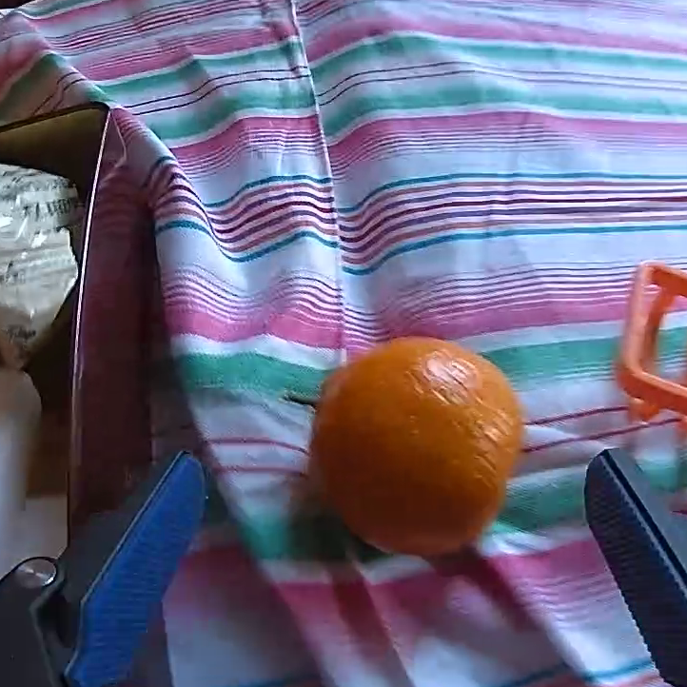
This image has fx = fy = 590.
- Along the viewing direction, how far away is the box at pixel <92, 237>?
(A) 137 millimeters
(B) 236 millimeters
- (A)
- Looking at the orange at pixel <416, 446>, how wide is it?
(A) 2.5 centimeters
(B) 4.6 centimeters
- (B)
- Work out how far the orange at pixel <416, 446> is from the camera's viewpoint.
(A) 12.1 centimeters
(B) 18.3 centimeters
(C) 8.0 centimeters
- (A)
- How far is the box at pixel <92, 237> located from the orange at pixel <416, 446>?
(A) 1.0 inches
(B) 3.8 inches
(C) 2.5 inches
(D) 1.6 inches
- (B)
